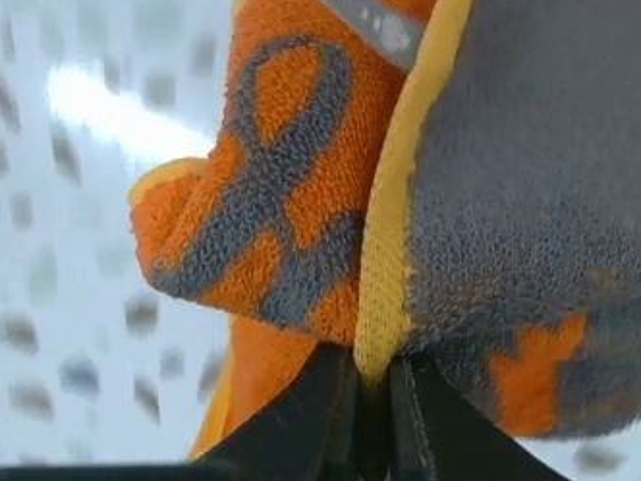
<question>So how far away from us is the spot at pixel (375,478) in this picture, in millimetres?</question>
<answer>122</answer>
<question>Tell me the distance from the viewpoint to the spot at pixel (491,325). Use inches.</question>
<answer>5.0</answer>
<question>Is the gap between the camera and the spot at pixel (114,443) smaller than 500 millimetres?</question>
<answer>yes</answer>
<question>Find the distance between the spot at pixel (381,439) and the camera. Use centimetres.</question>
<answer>11.9</answer>
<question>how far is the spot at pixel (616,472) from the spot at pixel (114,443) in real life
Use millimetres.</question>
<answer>214</answer>
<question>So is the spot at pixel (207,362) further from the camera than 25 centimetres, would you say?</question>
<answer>yes</answer>
